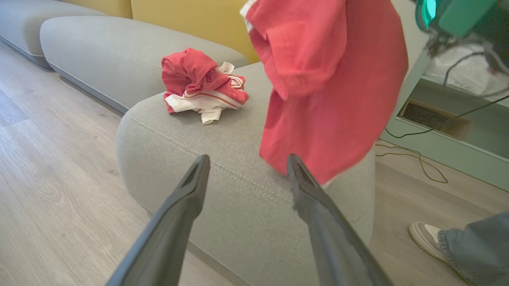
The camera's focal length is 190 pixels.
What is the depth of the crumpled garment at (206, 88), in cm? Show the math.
True span ~ 16.7 cm
Endpoints: (161, 74), (245, 101)
Span in the image = sqrt((245 - 161)**2 + (101 - 74)**2) = 88 px
Depth = focal length * true span / span in the image = 190 * 16.7 / 88 = 36.1 cm
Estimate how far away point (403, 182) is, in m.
0.907
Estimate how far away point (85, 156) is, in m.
0.719
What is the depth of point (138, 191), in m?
0.450
